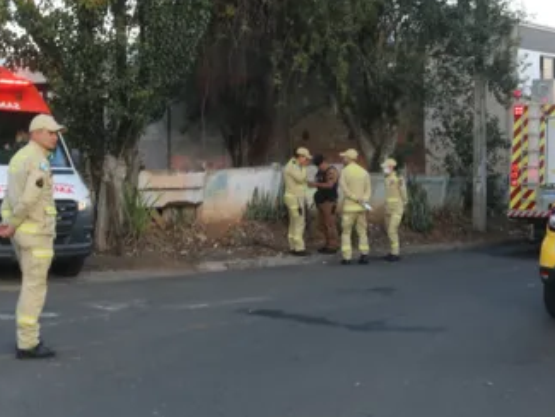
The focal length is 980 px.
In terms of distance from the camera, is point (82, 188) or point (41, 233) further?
point (82, 188)

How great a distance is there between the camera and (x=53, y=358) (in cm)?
820

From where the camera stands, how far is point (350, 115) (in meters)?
21.7

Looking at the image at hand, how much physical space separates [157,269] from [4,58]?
4025 millimetres

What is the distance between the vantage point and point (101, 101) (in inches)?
580

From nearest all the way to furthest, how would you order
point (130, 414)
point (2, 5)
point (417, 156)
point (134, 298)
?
point (130, 414)
point (134, 298)
point (2, 5)
point (417, 156)

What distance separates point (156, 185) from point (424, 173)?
9818mm

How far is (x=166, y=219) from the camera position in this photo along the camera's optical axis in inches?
684

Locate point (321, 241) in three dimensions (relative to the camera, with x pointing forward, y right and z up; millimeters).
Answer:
(18772, 851, -633)

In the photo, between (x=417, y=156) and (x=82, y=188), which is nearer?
(x=82, y=188)

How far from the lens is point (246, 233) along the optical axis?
18.1 meters

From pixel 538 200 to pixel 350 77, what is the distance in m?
5.07

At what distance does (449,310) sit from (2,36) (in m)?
7.68

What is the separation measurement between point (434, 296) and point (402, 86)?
9126 millimetres

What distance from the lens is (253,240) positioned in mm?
17939

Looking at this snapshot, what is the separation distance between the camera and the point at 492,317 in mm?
10760

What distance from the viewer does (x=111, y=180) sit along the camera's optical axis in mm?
15669

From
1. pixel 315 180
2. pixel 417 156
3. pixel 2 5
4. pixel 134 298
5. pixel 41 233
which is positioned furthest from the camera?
pixel 417 156

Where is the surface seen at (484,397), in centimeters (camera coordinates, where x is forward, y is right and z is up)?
(721, 152, -138)

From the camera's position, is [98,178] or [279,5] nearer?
[98,178]

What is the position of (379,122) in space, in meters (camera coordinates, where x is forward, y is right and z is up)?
(22.03, 2.31, 1.94)

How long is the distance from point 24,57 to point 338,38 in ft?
21.6

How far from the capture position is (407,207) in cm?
2113
